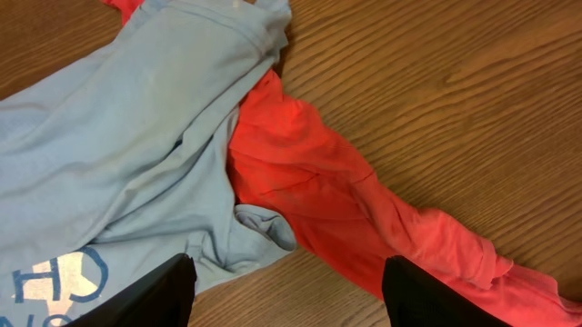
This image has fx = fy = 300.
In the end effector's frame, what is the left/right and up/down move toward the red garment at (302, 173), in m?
It's 0.012 metres right and 0.056 metres down.
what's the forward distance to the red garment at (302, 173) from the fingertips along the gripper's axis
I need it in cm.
18.1 centimetres more.
